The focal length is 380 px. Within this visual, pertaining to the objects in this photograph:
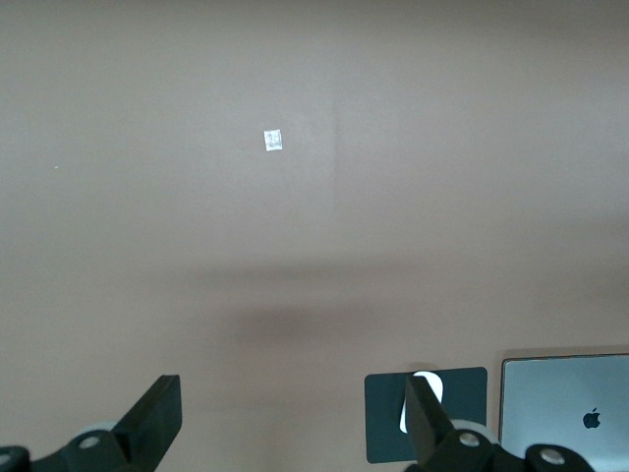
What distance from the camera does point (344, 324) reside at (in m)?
0.62

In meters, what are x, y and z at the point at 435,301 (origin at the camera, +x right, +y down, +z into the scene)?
(0.193, 0.099, 0.620)

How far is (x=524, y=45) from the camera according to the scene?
0.57 meters

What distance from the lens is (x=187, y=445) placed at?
636mm

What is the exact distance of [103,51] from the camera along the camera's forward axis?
54.6 centimetres

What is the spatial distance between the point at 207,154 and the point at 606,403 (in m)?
0.79

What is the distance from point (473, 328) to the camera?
0.63 meters

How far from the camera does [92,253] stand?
585 millimetres

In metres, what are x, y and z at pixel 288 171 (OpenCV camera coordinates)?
(-0.044, -0.105, 0.581)

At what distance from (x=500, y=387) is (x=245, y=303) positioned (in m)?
0.46

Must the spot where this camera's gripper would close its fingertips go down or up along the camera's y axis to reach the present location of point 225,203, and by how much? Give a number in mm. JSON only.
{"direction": "up", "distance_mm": 119}

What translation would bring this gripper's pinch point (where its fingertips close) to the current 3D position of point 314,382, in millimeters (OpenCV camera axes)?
(4, 172, 466)

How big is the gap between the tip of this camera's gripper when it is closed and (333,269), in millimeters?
443

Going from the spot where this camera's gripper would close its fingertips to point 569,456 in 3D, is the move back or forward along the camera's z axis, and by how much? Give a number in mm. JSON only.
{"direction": "back", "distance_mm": 71}

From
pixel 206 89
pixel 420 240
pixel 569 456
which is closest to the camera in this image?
pixel 569 456

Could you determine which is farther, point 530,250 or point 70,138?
point 530,250

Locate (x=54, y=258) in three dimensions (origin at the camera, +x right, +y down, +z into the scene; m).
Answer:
(-0.407, 0.028, 0.584)

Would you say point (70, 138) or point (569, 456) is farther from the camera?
point (70, 138)

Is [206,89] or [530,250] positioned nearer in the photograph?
[206,89]

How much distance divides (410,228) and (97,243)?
48.6 cm

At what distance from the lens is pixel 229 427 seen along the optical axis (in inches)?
24.99

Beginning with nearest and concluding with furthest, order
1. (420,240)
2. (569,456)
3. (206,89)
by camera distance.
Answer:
(569,456) → (206,89) → (420,240)

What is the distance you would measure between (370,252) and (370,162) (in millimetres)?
139

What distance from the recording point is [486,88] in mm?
576

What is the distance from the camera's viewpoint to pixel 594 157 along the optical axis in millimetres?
598

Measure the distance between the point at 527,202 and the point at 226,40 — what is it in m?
0.52

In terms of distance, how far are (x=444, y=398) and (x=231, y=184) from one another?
1.639 ft
